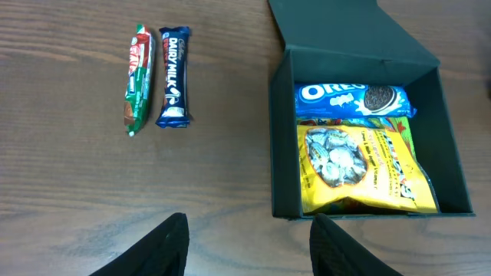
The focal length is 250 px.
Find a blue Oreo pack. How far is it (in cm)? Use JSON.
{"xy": [340, 100], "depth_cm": 31.2}
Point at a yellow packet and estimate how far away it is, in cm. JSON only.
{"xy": [358, 165], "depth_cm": 27.3}
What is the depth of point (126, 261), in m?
0.059
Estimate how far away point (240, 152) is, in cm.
31.4
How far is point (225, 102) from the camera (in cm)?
32.8
